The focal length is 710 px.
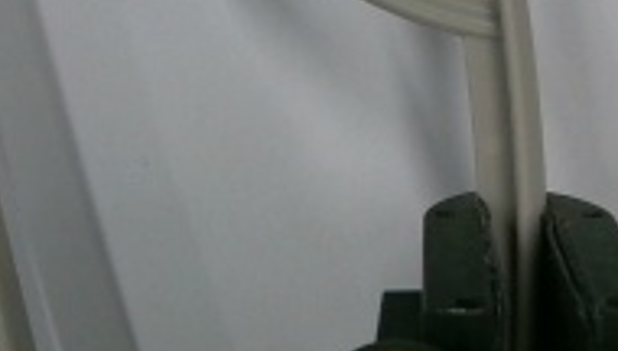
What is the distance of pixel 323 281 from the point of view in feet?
0.413

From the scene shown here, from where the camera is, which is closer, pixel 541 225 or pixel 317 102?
pixel 541 225

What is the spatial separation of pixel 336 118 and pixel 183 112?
1.07 inches

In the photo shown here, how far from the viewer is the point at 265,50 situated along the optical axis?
0.441ft

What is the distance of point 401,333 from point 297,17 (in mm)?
75

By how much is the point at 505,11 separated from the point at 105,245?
8.0 centimetres

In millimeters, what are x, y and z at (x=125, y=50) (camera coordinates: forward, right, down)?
(137, -32, -22)

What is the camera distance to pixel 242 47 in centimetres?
13.5

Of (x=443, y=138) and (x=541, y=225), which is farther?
(x=443, y=138)

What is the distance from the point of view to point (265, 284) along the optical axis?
0.417ft

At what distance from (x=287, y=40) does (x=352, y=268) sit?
4.3cm

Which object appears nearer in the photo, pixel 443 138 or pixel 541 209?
pixel 541 209

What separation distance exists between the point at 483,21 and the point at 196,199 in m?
0.063

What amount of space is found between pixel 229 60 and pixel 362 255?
0.141 ft

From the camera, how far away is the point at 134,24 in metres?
0.137

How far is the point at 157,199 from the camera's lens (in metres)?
0.132

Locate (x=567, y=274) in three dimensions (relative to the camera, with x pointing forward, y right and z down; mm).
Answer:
(77, 29, 11)

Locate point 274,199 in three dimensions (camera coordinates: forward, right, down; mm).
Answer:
(129, -5, 4)

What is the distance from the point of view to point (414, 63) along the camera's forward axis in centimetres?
13.1

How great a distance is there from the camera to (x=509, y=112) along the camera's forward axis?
9.0 cm

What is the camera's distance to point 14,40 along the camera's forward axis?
13.9cm
